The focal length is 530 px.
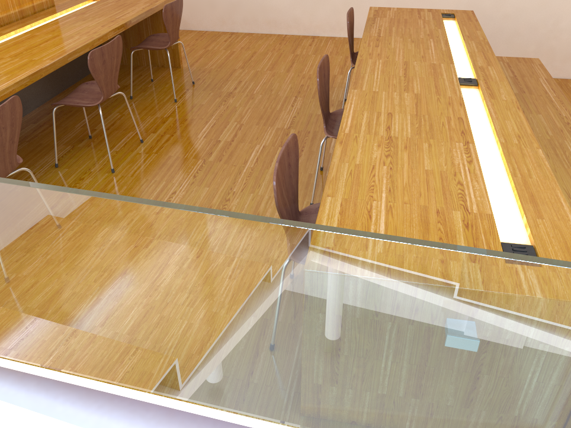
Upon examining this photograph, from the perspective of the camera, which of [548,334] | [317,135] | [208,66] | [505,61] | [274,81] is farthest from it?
[208,66]

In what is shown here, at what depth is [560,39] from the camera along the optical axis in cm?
515

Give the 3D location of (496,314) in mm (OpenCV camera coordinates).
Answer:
(492, 235, 1224)

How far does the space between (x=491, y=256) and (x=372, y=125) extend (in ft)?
3.60

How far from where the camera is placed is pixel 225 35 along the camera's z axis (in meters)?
5.61

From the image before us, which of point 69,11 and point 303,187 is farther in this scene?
point 69,11

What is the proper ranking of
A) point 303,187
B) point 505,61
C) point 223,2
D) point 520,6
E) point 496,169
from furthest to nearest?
point 223,2 > point 520,6 > point 505,61 > point 303,187 > point 496,169

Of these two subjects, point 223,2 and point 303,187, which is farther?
point 223,2

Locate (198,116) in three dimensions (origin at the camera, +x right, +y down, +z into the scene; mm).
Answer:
(-620, -694, 3751)

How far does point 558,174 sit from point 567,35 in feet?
11.3

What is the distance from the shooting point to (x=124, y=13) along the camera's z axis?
381 centimetres

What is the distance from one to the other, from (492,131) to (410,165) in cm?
52

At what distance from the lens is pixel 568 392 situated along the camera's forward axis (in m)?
1.29

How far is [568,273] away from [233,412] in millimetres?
1102

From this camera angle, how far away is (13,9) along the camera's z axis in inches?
143

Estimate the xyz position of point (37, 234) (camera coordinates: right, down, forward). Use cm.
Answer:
(-71, 6, 150)

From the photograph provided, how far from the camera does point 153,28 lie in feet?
14.8

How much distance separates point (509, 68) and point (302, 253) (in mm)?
3105

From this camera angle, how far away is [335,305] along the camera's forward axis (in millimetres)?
1341

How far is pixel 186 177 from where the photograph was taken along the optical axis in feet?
9.87

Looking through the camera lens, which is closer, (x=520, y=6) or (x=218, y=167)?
(x=218, y=167)

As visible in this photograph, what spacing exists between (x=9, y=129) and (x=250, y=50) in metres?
3.30

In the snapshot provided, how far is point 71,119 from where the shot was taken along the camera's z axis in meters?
3.73
